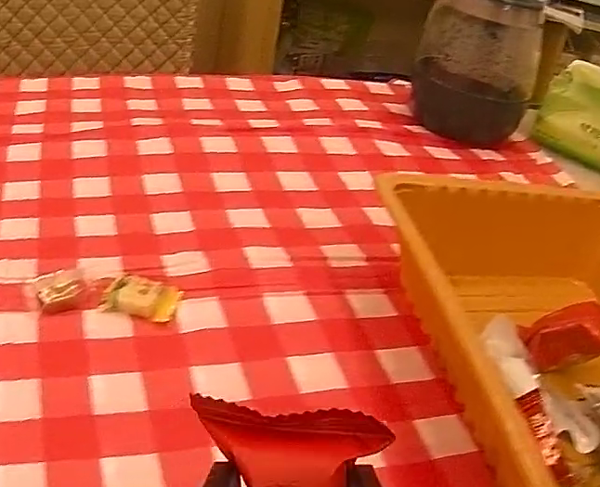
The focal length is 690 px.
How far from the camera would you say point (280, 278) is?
0.445 m

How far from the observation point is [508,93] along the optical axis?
66.1 centimetres

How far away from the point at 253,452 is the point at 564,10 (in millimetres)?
1376

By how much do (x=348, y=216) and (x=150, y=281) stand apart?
0.599 ft

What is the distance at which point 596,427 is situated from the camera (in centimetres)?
35.5

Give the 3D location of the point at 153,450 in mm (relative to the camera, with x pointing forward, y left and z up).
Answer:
(316, 70, -98)

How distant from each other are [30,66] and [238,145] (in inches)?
30.62

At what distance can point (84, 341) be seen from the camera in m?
0.370

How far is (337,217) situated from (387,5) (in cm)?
116.8

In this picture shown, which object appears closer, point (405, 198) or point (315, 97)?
point (405, 198)

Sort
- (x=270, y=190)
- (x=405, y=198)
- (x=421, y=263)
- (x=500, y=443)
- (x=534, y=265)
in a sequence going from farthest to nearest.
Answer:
(x=270, y=190), (x=534, y=265), (x=405, y=198), (x=421, y=263), (x=500, y=443)

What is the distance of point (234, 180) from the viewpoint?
0.551 meters

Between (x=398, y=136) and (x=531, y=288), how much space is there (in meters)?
0.244

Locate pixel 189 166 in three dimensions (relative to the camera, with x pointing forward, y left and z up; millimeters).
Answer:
(557, 89, 63)

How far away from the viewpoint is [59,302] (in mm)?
385

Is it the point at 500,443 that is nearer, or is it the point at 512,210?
the point at 500,443

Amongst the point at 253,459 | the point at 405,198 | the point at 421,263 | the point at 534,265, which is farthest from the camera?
the point at 534,265

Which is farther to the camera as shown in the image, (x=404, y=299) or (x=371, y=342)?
(x=404, y=299)

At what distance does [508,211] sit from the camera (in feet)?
1.549

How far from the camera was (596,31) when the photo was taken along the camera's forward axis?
135.5cm

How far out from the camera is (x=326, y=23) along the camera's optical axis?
5.008 feet

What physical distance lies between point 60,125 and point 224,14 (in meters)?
0.935

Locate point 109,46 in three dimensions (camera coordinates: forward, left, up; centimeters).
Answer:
(122.1, 35.1, 37.0)
